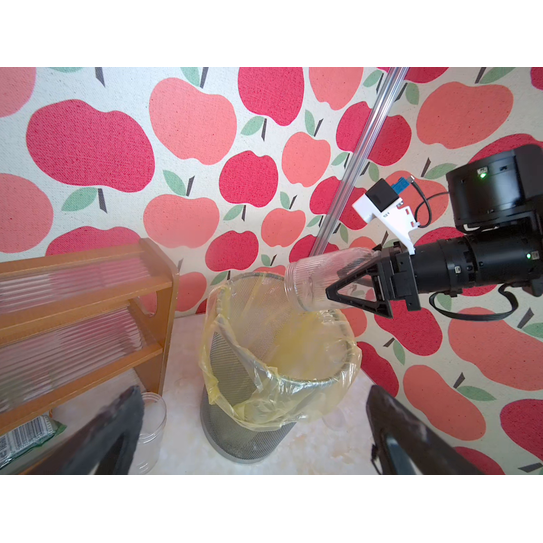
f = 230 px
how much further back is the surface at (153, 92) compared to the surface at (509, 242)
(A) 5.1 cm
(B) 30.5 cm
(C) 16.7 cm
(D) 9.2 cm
C
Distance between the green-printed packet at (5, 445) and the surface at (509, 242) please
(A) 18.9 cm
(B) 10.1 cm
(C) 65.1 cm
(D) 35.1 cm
C
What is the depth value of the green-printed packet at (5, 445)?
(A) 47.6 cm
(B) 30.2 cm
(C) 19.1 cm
B
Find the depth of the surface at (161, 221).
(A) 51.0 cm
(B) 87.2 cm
A
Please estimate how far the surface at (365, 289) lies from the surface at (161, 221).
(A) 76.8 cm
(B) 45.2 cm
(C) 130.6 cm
B
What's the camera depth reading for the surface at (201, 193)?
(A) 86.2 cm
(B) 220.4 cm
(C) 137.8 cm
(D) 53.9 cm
D
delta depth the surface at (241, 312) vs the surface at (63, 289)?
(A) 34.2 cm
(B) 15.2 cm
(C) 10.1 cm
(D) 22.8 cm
D
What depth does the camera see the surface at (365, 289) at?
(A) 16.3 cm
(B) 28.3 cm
B
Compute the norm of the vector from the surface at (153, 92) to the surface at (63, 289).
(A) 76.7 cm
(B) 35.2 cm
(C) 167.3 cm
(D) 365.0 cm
B
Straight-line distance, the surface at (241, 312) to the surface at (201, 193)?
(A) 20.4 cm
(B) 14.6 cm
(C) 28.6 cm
C
